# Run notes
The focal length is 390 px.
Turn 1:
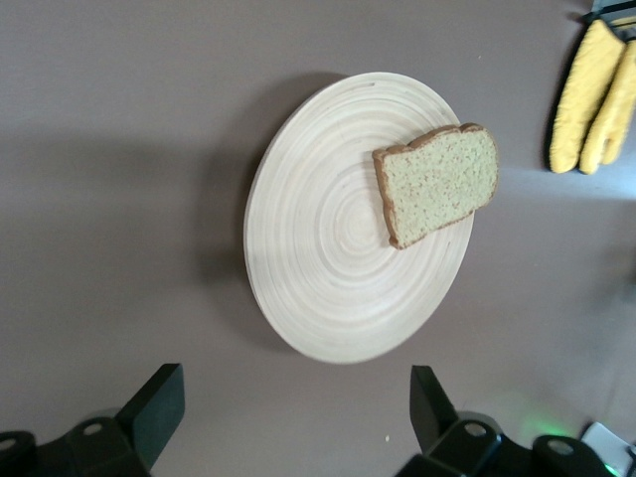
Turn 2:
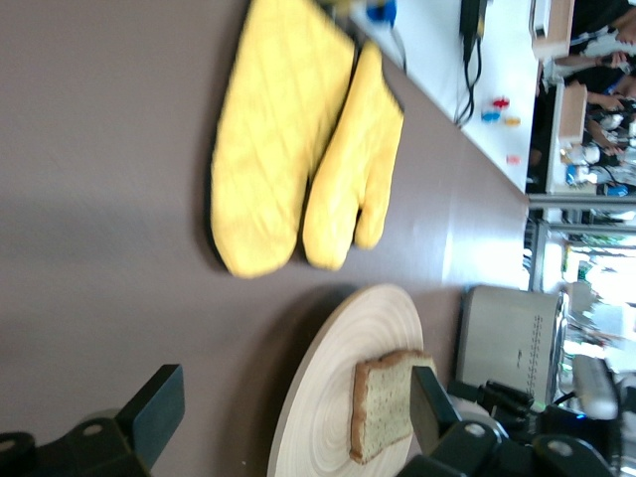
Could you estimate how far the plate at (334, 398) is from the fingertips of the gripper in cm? Approx. 25.3 cm.
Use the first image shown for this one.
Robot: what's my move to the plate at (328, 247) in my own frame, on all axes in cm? 1.8 cm right, then 3.5 cm up, then 25.2 cm forward.
